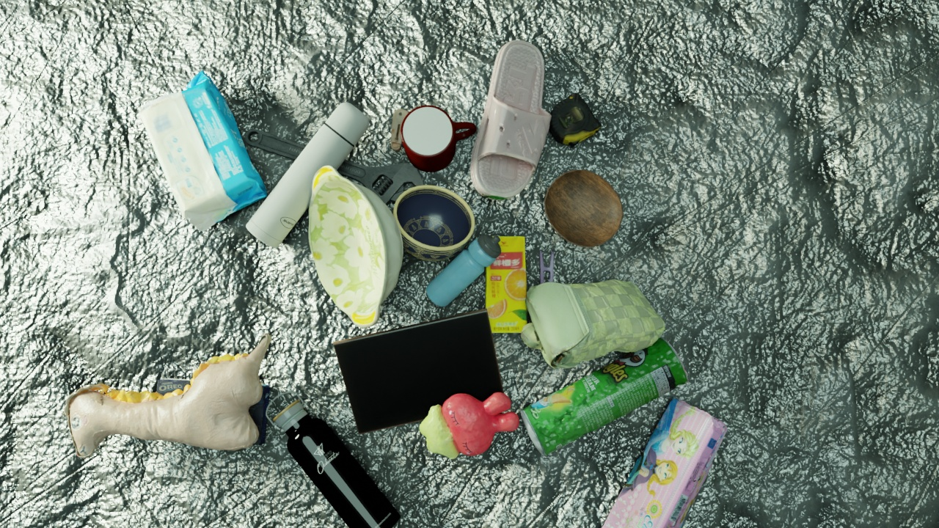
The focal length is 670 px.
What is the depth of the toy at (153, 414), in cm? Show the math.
Opposite edges: (73, 444), (263, 389)
Actual size parallel to the image plane ~ 26.2 cm
Size in the image = sqrt((263 - 73)**2 + (444 - 389)**2) = 198 px
Depth = focal length * actual size / size in the image = 670 * 26.2 / 198 = 88.7 cm
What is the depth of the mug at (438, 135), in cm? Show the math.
Opposite edges: (448, 114), (409, 161)
Actual size parallel to the image plane ~ 8.5 cm
Size in the image = sqrt((448 - 409)**2 + (161 - 114)**2) = 61 px
Depth = focal length * actual size / size in the image = 670 * 8.5 / 61 = 93.4 cm
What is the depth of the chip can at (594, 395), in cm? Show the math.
Opposite edges: (528, 434), (678, 356)
Actual size parallel to the image plane ~ 22.8 cm
Size in the image = sqrt((678 - 528)**2 + (434 - 356)**2) = 169 px
Depth = focal length * actual size / size in the image = 670 * 22.8 / 169 = 90.4 cm
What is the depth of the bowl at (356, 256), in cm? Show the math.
Opposite edges: (328, 165), (371, 325)
Actual size parallel to the image plane ~ 22.1 cm
Size in the image = sqrt((371 - 328)**2 + (325 - 165)**2) = 166 px
Depth = focal length * actual size / size in the image = 670 * 22.1 / 166 = 89.2 cm
